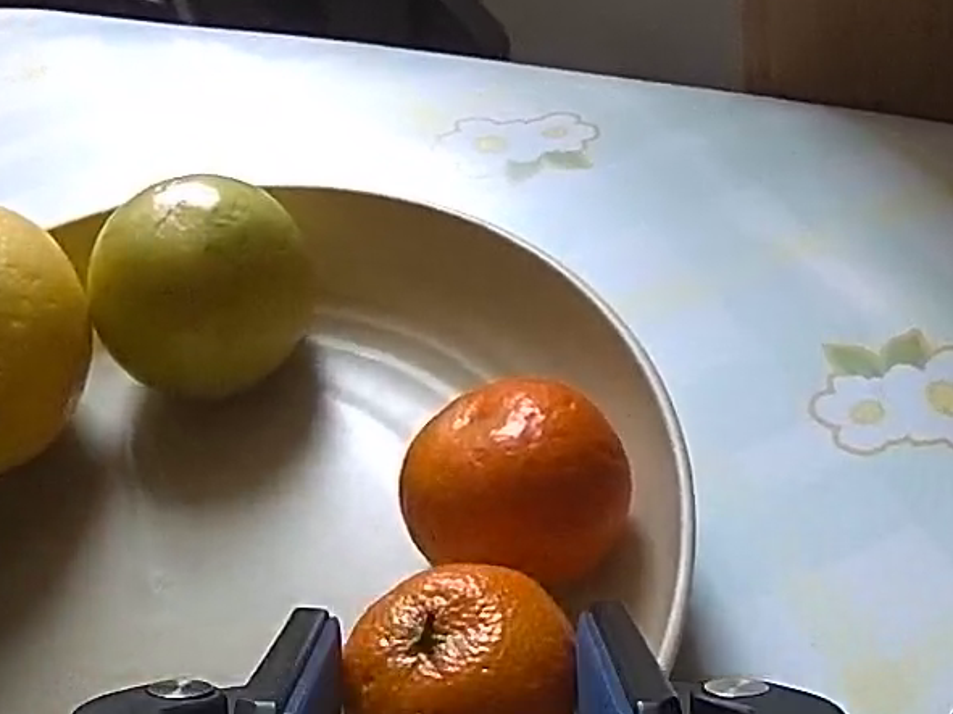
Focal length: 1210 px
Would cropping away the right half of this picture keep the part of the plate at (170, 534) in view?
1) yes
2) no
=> 1) yes
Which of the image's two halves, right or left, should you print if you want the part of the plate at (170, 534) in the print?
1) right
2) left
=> 2) left
